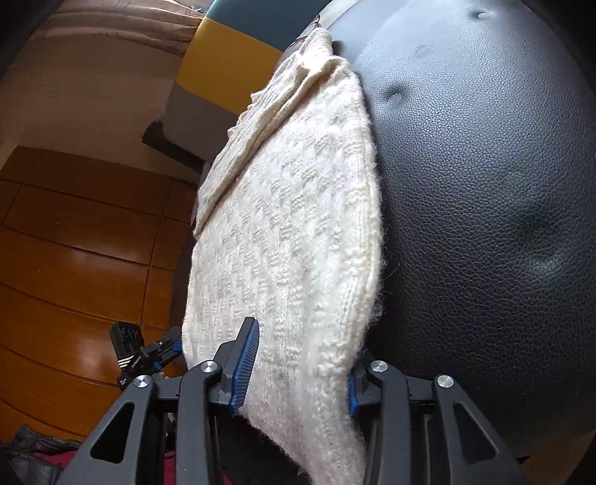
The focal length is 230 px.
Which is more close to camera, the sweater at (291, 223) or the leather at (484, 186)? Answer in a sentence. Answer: In the comparison between the sweater at (291, 223) and the leather at (484, 186), the closer to the camera is the leather.
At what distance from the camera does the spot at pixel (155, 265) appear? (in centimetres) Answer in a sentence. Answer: Looking through the camera, the spot at pixel (155, 265) is about 130.1 centimetres away.
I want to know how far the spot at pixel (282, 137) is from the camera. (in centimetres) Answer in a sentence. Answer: Along the camera's viewing axis, the spot at pixel (282, 137) is 24.2 centimetres out.
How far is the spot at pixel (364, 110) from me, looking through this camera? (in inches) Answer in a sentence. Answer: The distance between the lens and the spot at pixel (364, 110) is 5.4 inches.
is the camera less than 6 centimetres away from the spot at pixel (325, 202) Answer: no
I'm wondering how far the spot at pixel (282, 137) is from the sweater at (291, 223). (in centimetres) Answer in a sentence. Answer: In the real scene, the sweater at (291, 223) and the spot at pixel (282, 137) are separated by 12.9 centimetres, point to point.
